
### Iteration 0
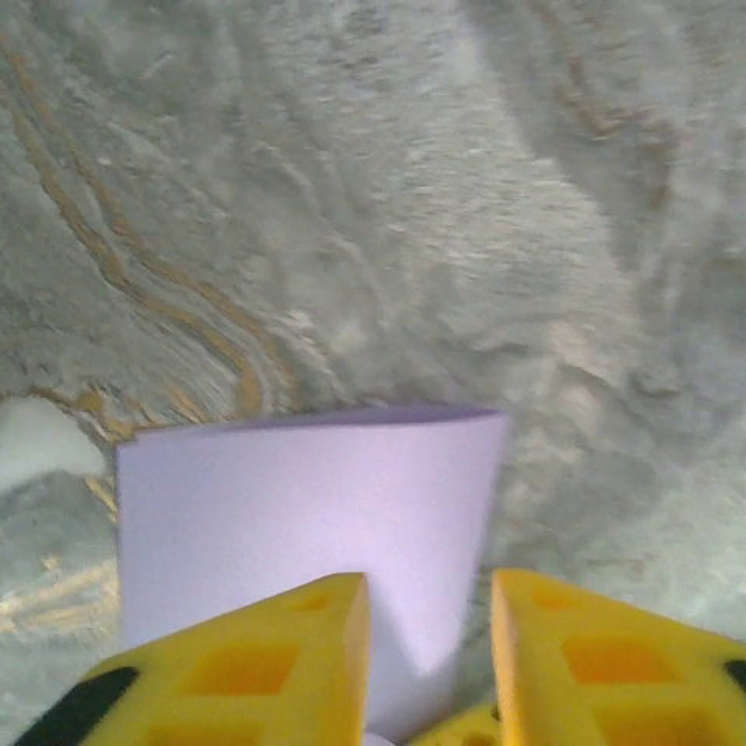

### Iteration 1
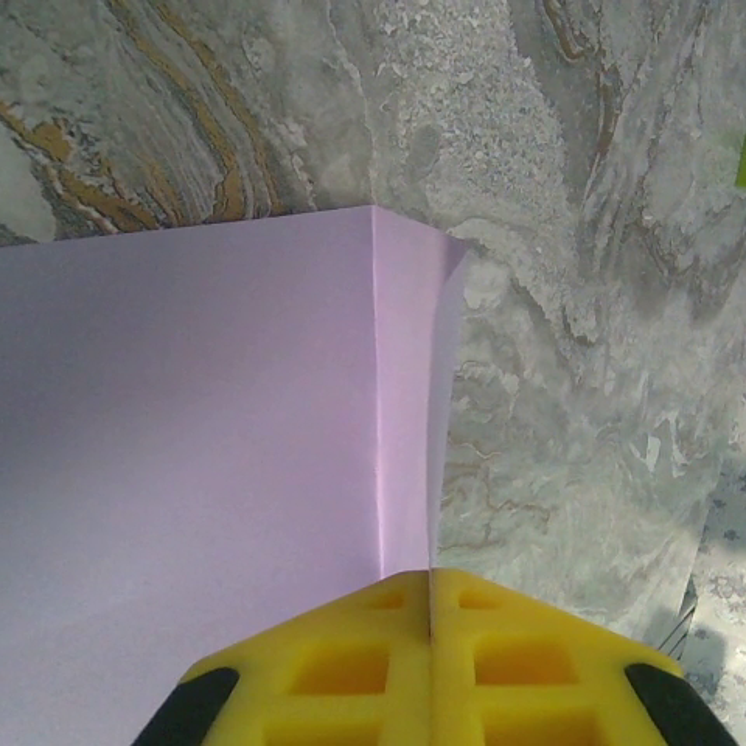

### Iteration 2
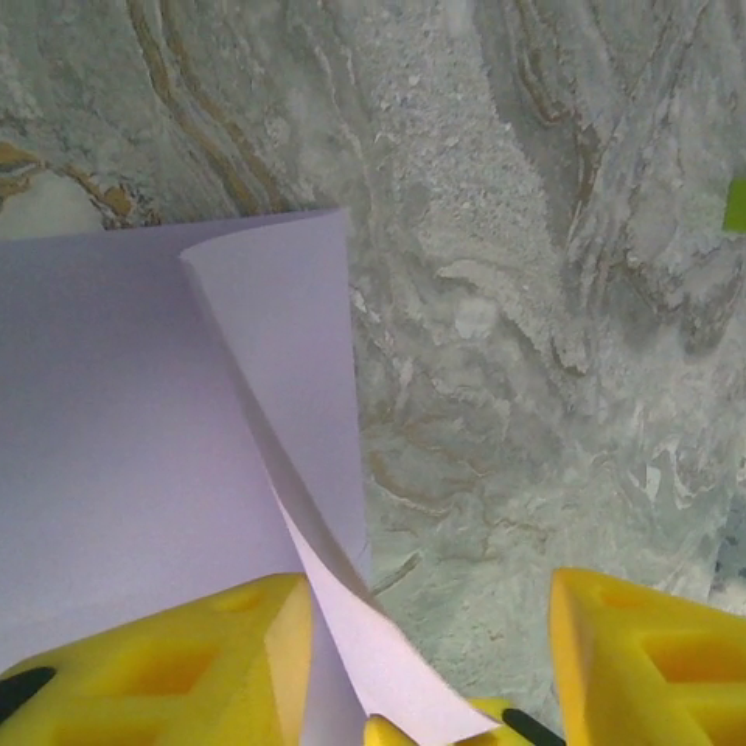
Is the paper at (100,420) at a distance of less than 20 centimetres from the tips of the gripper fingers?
Yes.
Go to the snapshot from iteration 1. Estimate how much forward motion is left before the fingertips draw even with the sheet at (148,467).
2.6 centimetres.
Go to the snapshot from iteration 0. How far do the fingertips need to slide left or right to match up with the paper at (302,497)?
Left: 3.0 centimetres.
